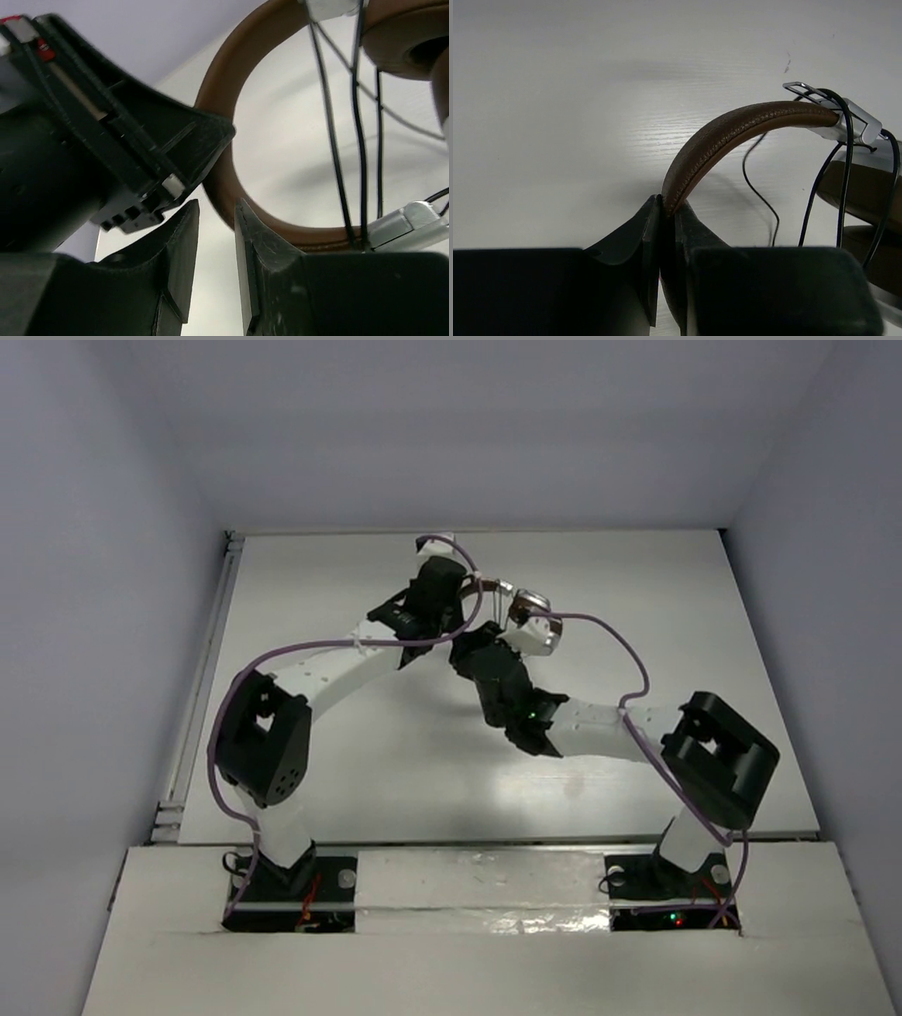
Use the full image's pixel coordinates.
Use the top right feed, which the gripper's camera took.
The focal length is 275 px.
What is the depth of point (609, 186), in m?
0.279
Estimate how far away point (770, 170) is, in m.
0.311
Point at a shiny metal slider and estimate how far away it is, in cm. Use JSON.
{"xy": [854, 121], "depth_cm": 13.4}
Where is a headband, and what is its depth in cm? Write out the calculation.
Pixel: (733, 129)
Opposite edges: (664, 182), (807, 104)
Size in pixels = √((807 − 664)² + (182 − 104)²) = 163 px
Actual size ≈ 7.9 cm
Depth = focal length × actual size / size in pixels = 275 × 7.9 / 163 = 13.3 cm
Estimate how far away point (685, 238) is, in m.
0.086
